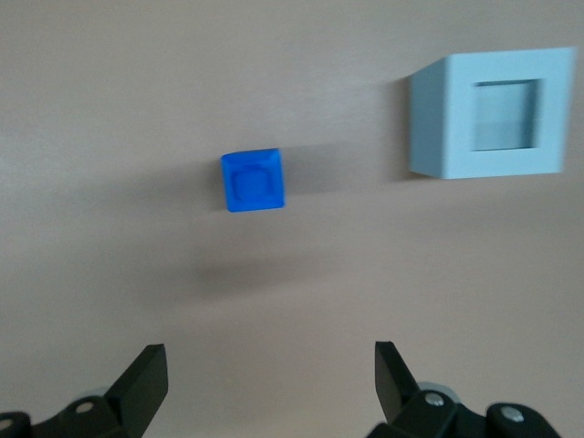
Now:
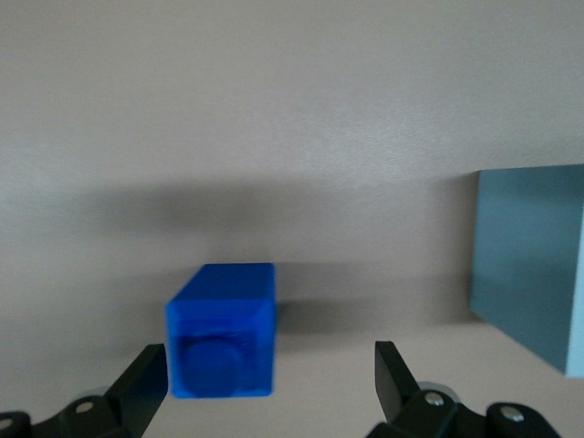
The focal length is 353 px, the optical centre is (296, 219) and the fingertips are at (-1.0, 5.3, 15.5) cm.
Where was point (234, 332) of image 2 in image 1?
[261, 166]
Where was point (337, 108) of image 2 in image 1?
[313, 39]
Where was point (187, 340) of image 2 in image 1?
[235, 173]
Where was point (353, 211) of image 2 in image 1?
[328, 109]
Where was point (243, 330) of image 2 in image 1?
[266, 166]
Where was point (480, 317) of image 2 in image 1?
[414, 169]
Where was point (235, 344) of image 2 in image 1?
[263, 170]
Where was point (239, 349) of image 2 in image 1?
[265, 172]
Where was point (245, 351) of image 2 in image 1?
[269, 175]
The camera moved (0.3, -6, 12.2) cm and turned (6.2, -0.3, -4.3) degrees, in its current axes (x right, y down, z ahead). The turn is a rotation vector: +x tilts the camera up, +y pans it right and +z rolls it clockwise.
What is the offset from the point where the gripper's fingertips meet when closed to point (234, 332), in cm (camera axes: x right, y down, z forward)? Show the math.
Same point in image 1: (261, 166)
Lens distortion: small
With the camera's turn undone = (261, 166) rotated by (-6.2, 0.3, 4.3) degrees = (266, 202)
Parallax in y = 202 − 332 = -130 px
Pixels from centre = 202 − 219 = -17 px
Depth = (focal length × move down − pixels from centre × move ahead) / parallax = (353 × (-6) − (-17) × 12.2) / (-130) = (-2118 − (-207.4)) / (-130) = -1910.6 / (-130) = 14.7 cm
Right of the camera = (x − centre x) × depth / focal length = (234 − 296) × 14.7 / 353 = -2.6 cm
Down from the camera = (y − centre y) × depth / focal length = (332 − 219) × 14.7 / 353 = 4.7 cm
Offset = (right, down, depth) − fingertips = (-2.6, 4.7, 14.7) − (-1.0, 5.3, 15.5) = (-1.6, -0.6, -0.8) cm
Is that point where the fingertips would close? yes
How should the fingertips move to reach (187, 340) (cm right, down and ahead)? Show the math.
Same point in image 1: (235, 173)
Lens distortion: small
With the camera's turn undone = (235, 173) rotated by (-6.2, 0.3, 4.3) degrees = (240, 207)
Parallax in y = 207 − 340 = -133 px
Pixels from centre = 207 − 219 = -12 px
Depth = (focal length × move down − pixels from centre × move ahead) / parallax = (353 × (-6) − (-12) × 12.2) / (-133) = (-2118 − (-146.4)) / (-133) = -1971.6 / (-133) = 14.8 cm
Right of the camera = (x − centre x) × depth / focal length = (187 − 296) × 14.8 / 353 = -4.6 cm
Down from the camera = (y − centre y) × depth / focal length = (340 − 219) × 14.8 / 353 = 5.1 cm
Offset = (right, down, depth) − fingertips = (-4.6, 5.1, 14.8) − (-1.0, 5.3, 15.5) = (-3.6, -0.2, -0.7) cm
Is that point where the fingertips would close? maybe
